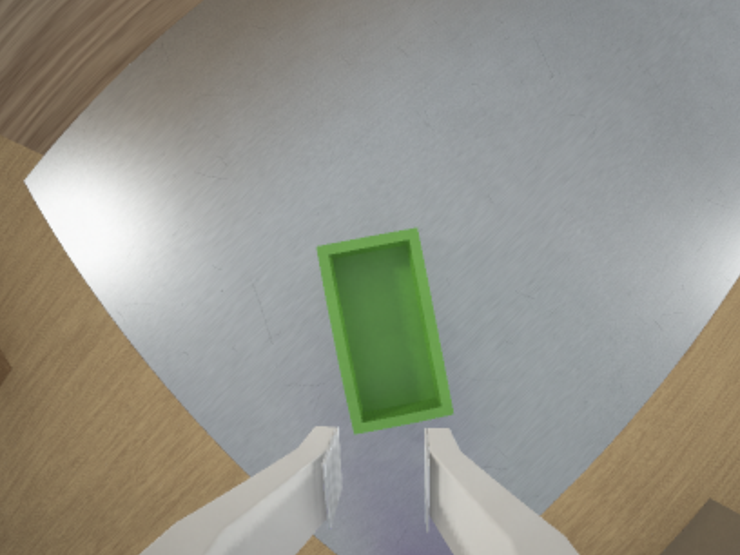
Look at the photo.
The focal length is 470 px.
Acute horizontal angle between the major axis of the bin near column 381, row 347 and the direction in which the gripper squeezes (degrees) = 79
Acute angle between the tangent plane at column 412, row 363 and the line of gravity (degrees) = 90
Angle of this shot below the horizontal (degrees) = 87
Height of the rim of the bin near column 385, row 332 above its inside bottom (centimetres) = 4
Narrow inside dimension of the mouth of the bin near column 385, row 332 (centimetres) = 7
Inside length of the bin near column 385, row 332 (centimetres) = 14
